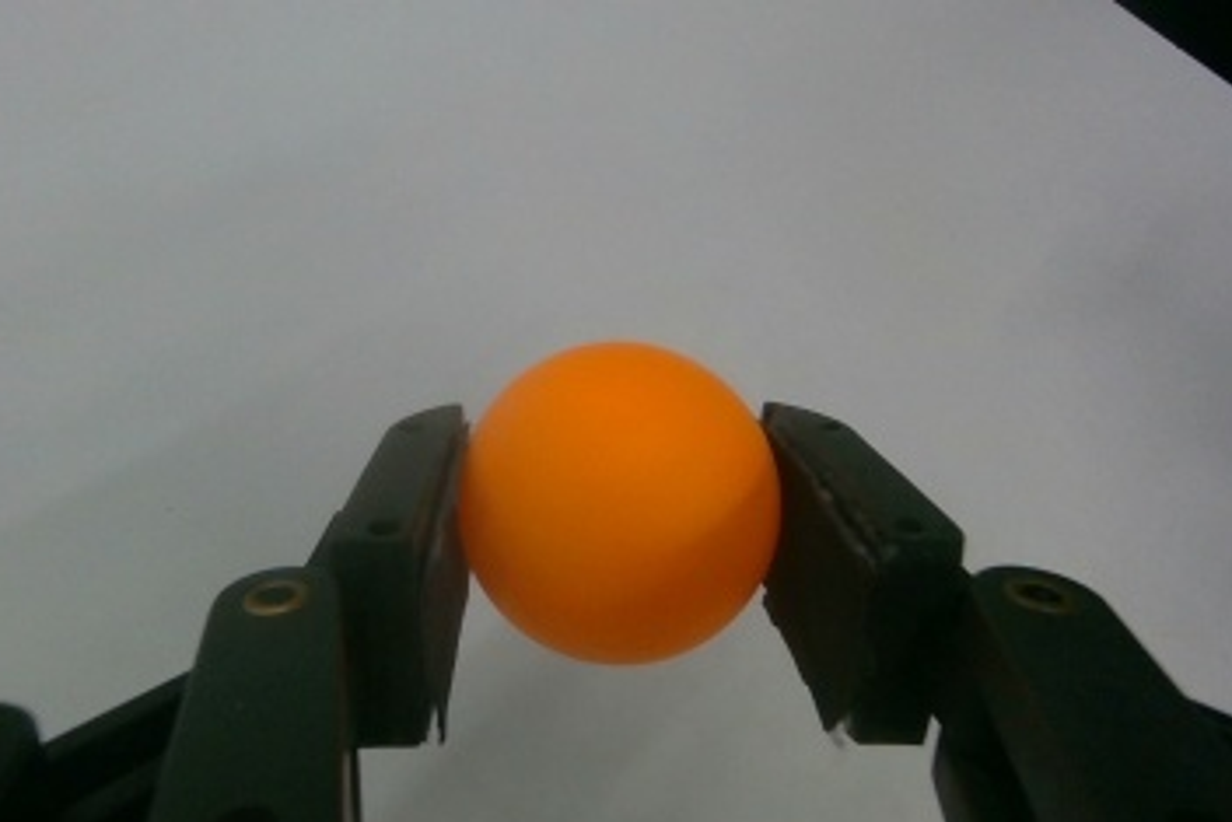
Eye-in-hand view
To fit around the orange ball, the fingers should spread 0.036 metres.
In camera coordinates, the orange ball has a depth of 0.076 metres.
